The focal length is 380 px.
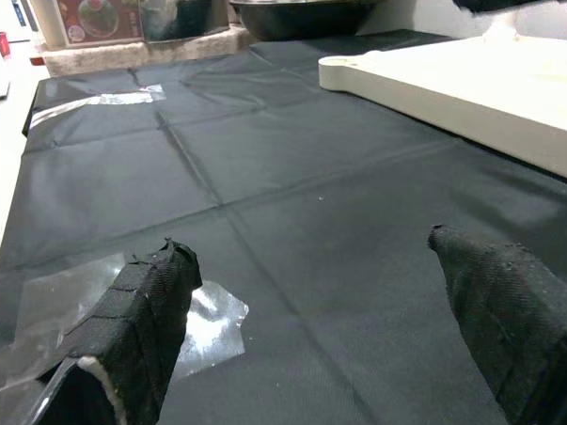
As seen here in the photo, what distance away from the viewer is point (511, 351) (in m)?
0.072

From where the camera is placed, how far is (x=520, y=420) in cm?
7.0

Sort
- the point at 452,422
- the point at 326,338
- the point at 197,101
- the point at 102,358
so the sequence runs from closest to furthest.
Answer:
the point at 102,358
the point at 452,422
the point at 326,338
the point at 197,101

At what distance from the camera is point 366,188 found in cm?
31.1

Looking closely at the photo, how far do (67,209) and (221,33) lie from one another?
967mm

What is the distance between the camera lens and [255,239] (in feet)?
0.858

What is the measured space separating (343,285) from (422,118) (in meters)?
0.281

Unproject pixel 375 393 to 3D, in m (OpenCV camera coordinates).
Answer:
(0.040, 0.077, 0.166)

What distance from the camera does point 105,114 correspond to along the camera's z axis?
497 mm

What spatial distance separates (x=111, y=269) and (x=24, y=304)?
47mm

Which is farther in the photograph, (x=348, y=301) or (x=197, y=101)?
(x=197, y=101)

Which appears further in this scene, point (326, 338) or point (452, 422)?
point (326, 338)

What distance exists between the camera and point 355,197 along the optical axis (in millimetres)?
299

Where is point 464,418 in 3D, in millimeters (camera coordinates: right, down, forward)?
(73, 83, 155)

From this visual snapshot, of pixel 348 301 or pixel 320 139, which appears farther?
pixel 320 139

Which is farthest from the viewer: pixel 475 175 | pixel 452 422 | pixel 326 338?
pixel 475 175

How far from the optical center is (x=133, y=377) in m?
0.070

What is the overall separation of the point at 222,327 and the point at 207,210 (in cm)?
11.6

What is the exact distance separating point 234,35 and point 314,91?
690 mm

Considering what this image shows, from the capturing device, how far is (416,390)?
166mm

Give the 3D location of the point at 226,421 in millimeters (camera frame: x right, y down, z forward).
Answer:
(-23, 85, 158)

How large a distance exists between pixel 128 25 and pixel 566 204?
42.10 inches

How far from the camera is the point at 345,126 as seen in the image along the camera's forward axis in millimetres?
425
